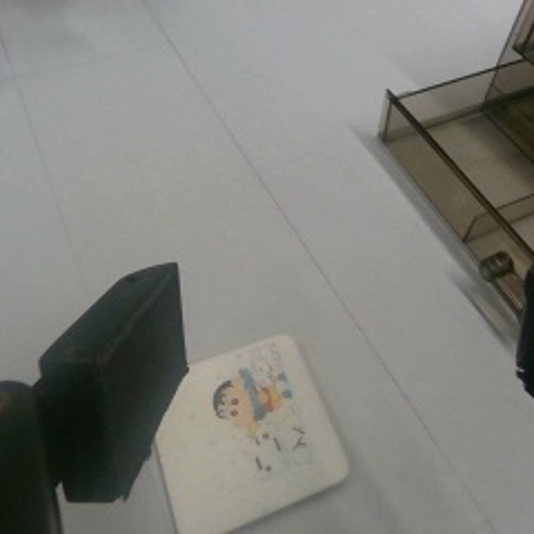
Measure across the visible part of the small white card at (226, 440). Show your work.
Real size ≈ 5.6 cm
Opposite edges: (163, 469), (320, 400)
Size in pixels = √((320 - 163)² + (469 - 400)²) = 171 px
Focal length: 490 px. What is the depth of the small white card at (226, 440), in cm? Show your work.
Depth = focal length · real size / size in pixels = 490 · 5.6 / 171 = 16.0 cm
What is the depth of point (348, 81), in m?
0.287
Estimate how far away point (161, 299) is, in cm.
8.6
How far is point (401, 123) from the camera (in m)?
0.231
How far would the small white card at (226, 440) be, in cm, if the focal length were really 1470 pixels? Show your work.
Depth = focal length · real size / size in pixels = 1470 · 5.6 / 171 = 48.1 cm
